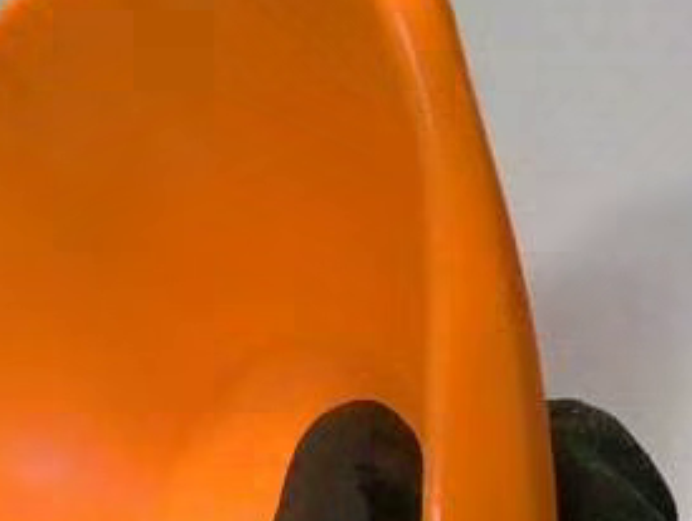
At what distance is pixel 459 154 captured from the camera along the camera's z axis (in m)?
0.073

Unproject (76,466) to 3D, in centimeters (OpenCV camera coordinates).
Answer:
(-5.2, 4.0, 19.7)

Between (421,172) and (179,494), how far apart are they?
0.131 meters

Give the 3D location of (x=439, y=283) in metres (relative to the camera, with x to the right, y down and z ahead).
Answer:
(0.006, 0.002, 0.069)

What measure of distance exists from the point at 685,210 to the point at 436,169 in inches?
8.08

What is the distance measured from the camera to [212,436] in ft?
0.611

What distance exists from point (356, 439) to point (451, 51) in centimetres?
3.1

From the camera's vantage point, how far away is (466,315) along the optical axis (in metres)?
0.068

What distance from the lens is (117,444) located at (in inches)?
7.72

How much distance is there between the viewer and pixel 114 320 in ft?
0.625

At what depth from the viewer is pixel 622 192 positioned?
277 millimetres

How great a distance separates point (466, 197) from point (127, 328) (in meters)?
0.129

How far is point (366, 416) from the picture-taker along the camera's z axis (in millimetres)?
86

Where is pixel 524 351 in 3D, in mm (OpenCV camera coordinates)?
(12, 6, 67)

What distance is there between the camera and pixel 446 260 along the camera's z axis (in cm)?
7.0

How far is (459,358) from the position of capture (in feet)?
0.219
